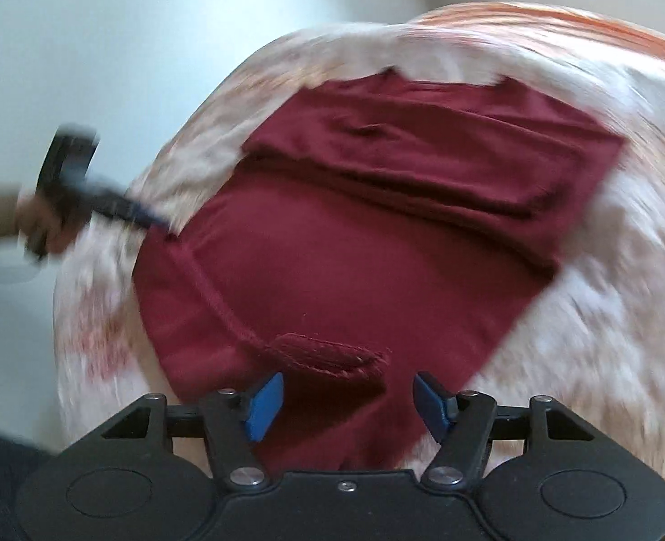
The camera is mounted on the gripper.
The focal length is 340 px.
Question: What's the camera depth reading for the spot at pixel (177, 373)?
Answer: About 0.234 m

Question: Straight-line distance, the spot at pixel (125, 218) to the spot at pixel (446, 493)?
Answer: About 0.421 m

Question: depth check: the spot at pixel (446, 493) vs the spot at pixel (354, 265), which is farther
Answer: The spot at pixel (354, 265)

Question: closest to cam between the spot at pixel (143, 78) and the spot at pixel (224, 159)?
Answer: The spot at pixel (224, 159)

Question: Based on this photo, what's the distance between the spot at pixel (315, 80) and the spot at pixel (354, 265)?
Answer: About 0.402 m

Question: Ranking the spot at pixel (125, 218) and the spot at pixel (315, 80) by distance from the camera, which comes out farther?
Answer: The spot at pixel (315, 80)

